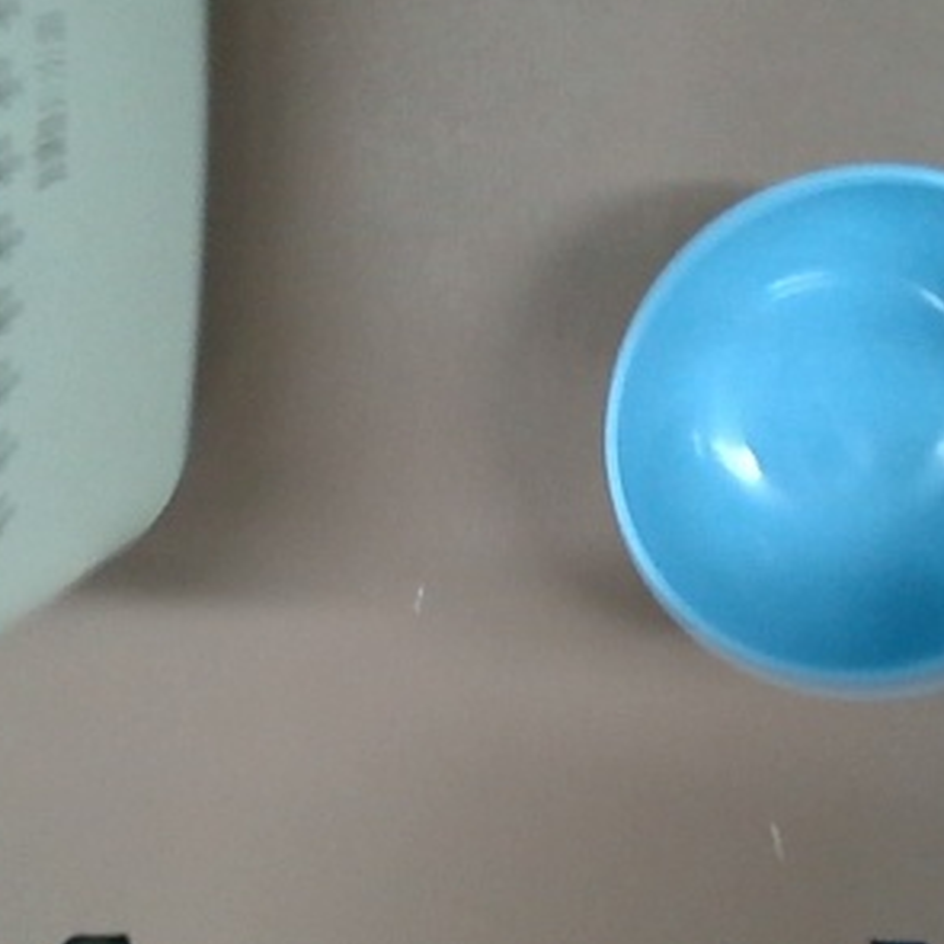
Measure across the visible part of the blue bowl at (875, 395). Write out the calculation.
Physical size ≈ 13.6 cm
Edge pixels: (873, 168), (873, 692)
Size in pixels = 692 − 168 = 524 px
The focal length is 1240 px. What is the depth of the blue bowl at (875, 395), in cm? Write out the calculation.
Depth = focal length × physical size ÷ size in pixels = 1240 × 13.6 ÷ 524 = 32.2 cm
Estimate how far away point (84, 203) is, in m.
0.25
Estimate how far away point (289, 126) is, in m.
0.34
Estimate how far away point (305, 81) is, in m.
0.34
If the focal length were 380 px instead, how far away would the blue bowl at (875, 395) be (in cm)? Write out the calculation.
Depth = focal length × physical size ÷ size in pixels = 380 × 13.6 ÷ 524 = 9.9 cm
